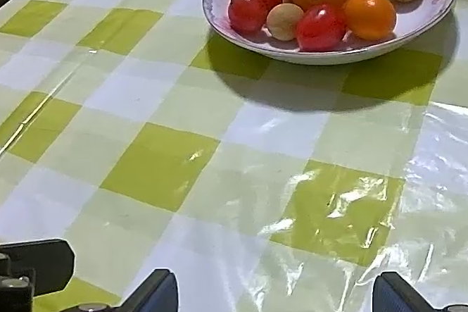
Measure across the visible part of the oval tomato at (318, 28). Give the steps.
Physical size ≈ 3.3 cm
Opposite edges: (295, 28), (346, 28)
Apparent size = 346 - 295 = 51 px
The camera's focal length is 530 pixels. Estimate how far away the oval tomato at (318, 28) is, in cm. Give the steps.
Depth = focal length × physical size / apparent size = 530 × 3.3 / 51 = 34.3 cm
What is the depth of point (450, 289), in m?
0.229
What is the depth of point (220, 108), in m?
0.331
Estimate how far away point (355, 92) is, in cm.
32.3
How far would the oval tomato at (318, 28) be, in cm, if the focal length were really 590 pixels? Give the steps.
Depth = focal length × physical size / apparent size = 590 × 3.3 / 51 = 38.2 cm
